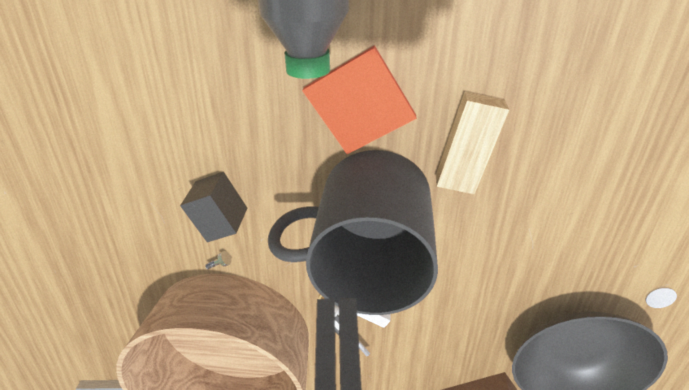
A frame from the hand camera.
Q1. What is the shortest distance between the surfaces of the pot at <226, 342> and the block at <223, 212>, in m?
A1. 0.07

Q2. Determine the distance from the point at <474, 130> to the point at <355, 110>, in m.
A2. 0.09

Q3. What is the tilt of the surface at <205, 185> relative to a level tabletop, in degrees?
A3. 90

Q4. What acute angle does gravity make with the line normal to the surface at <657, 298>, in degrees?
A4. 0

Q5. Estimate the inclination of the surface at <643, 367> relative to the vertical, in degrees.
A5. 38

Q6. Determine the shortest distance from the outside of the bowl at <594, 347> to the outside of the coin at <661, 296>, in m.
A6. 0.02

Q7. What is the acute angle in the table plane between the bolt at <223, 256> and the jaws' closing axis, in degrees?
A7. 32

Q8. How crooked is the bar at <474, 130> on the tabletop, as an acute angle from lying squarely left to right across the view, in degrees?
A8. 80

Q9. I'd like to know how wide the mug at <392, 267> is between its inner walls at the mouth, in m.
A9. 0.09

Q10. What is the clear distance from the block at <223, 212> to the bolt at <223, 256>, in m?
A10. 0.04

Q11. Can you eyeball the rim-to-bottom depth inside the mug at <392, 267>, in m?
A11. 0.09

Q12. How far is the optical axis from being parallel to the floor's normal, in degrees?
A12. 35

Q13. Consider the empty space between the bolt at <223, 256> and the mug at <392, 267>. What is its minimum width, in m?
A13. 0.09

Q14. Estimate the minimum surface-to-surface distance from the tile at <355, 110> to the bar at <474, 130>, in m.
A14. 0.03

